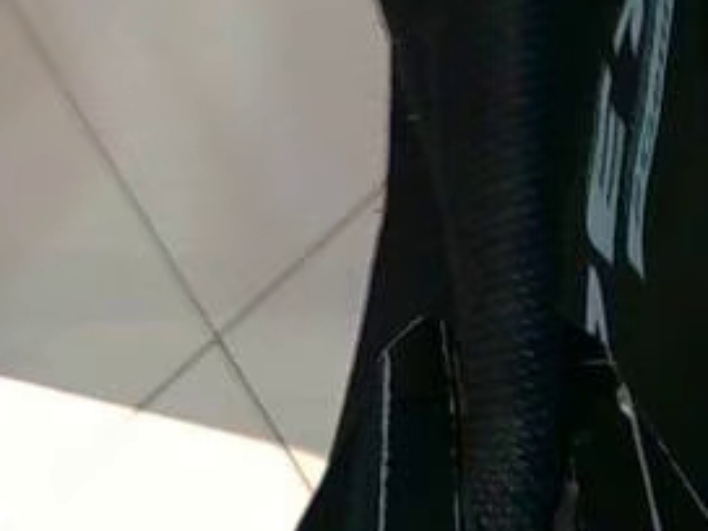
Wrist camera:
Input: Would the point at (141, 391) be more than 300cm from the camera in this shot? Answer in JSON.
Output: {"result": false}
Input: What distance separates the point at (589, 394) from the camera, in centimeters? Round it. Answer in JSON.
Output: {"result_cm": 8}
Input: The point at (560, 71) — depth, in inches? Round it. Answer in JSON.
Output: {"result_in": 3}
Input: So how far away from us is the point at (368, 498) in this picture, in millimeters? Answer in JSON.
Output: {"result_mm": 75}
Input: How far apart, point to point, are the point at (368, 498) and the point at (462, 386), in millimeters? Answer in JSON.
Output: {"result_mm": 12}
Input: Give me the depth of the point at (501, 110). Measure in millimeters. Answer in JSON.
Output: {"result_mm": 85}
